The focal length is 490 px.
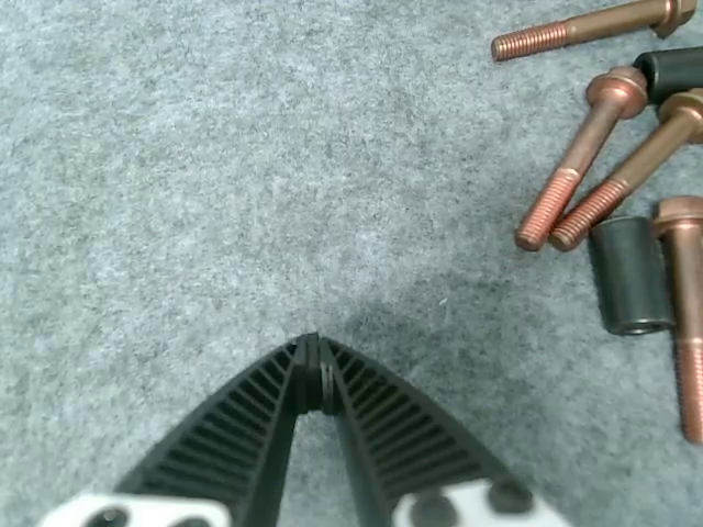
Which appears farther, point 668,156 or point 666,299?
point 668,156

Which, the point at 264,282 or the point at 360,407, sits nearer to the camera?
the point at 360,407

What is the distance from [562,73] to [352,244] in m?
0.110

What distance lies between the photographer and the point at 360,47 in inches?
8.25

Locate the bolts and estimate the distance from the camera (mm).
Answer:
[571,159], 171 mm

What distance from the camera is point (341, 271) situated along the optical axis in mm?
172

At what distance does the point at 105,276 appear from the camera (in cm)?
17.8

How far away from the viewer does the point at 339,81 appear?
0.204 m

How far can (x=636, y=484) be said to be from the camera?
0.142m

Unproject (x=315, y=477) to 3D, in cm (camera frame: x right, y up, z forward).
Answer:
(-1.0, -6.4, 14.9)

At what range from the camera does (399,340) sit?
0.162 m

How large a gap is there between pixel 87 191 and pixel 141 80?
55 mm

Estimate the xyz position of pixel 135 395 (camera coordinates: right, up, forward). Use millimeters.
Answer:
(-70, -43, 162)

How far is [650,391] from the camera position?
151 millimetres

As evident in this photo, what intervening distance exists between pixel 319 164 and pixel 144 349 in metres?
0.091

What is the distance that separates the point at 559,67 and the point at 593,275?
0.088 meters

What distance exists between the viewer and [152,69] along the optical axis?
213 millimetres

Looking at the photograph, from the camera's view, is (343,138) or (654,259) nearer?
(654,259)
